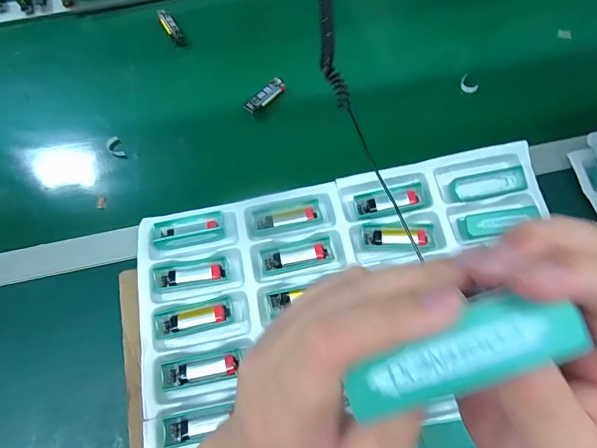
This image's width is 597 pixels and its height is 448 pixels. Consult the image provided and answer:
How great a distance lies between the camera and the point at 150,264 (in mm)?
443

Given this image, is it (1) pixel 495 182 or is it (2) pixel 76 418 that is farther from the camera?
(1) pixel 495 182

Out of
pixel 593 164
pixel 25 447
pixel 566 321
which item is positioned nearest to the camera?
pixel 566 321

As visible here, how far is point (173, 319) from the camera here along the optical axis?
0.420 meters

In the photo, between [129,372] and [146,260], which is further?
[146,260]

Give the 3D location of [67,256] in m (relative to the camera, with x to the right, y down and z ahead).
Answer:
(-0.278, 0.039, 0.486)

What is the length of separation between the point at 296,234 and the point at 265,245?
37 mm

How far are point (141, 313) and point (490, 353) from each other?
0.372 metres

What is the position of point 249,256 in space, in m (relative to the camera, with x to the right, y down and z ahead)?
(-0.054, 0.036, 0.444)

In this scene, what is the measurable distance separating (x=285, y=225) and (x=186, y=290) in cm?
13.0

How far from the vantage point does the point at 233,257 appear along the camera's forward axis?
17.76 inches

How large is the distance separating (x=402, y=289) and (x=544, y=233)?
52mm

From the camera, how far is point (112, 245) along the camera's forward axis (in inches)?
19.90

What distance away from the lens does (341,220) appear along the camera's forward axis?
0.461 metres

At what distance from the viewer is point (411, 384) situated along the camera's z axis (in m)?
0.127

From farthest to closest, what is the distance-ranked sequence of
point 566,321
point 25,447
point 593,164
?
1. point 593,164
2. point 25,447
3. point 566,321

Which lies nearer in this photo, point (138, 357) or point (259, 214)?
point (138, 357)

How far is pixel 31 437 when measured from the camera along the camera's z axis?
40.3 centimetres

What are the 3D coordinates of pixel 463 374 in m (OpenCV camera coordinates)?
(0.052, 0.047, 0.126)

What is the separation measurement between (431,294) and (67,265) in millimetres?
471

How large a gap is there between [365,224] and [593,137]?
280mm

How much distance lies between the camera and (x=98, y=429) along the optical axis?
408mm

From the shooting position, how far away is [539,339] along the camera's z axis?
0.126 meters
